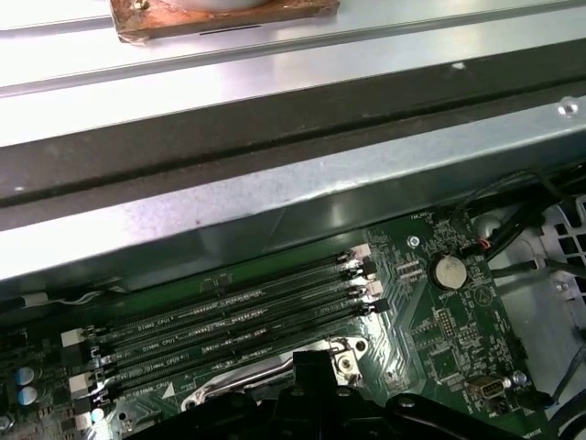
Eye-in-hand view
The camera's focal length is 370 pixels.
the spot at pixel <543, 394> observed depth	20 cm
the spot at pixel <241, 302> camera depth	20 cm
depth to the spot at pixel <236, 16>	25 cm
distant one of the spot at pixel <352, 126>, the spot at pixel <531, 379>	the spot at pixel <531, 379>
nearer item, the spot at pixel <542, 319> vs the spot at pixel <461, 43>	the spot at pixel <542, 319>
